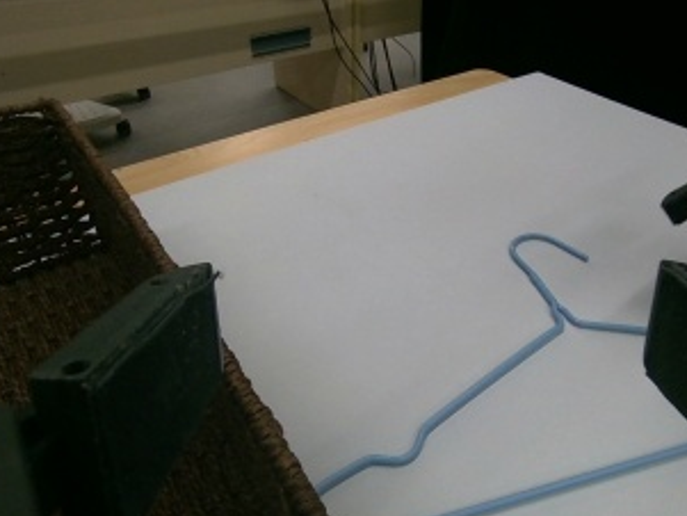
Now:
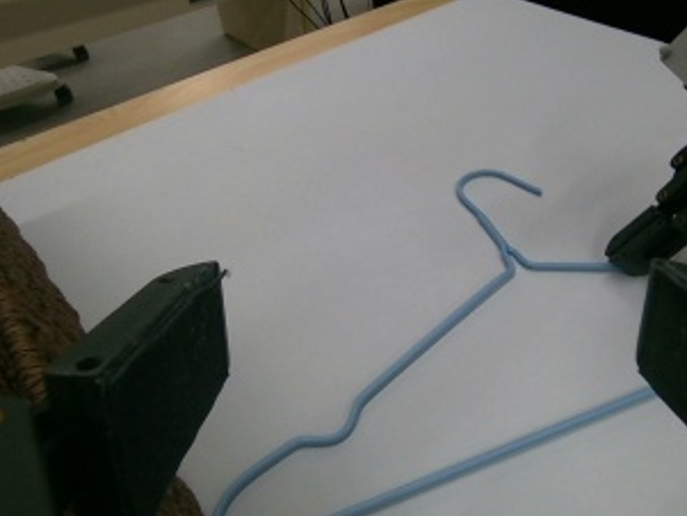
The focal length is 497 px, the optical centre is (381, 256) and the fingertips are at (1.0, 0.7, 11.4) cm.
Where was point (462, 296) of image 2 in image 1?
[515, 345]
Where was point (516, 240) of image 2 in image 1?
[566, 300]
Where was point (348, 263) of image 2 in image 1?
[411, 306]
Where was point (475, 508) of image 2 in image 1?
out of view
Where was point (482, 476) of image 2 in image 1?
[537, 507]
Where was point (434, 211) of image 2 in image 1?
[489, 267]
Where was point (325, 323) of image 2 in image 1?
[391, 357]
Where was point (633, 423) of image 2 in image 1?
[679, 474]
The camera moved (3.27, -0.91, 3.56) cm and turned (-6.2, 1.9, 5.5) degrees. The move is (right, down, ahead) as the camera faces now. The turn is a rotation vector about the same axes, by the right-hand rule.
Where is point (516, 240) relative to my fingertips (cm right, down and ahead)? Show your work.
In image 1: (566, 300)
Lens distortion: small
Without the rotation = (566, 300) rotated by (6.2, -1.9, -5.5) degrees = (548, 229)
Parallax in x = 548 − 516 = 32 px
Pixels from centre = 548 − 381 = 167 px
Depth = (focal length × move right − pixels from centre × move ahead) / parallax = (497 × 3.27 − 167 × 3.56) / 32 = (1625.19 − 594.52) / 32 = 1030.67 / 32 = 32.2 cm
Right of the camera = (x − centre x) × depth / focal length = (516 − 381) × 32.2 / 497 = 8.7 cm
Down from the camera = (y − centre y) × depth / focal length = (240 − 256) × 32.2 / 497 = -1.0 cm
Offset = (right, down, depth) − fingertips = (8.7, -1.0, 32.2) − (1.0, 0.7, 11.4) = (7.7, -1.7, 20.8) cm
Between the fingers? no
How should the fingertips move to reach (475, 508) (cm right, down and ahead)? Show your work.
In image 1: out of view, so can't triangulate
Depth by eye ≈ 21.4 cm
Right of the camera = (x − centre x) × depth / focal length = (475 − 381) × 21.4 / 497 = 4.0 cm
Down from the camera = (y − centre y) × depth / focal length = (508 − 256) × 21.4 / 497 = 10.9 cm
Offset = (right, down, depth) − fingertips = (4.0, 10.9, 21.4) − (1.0, 0.7, 11.4) = (3.0, 10.2, 10.0) cm
Between the fingers? no
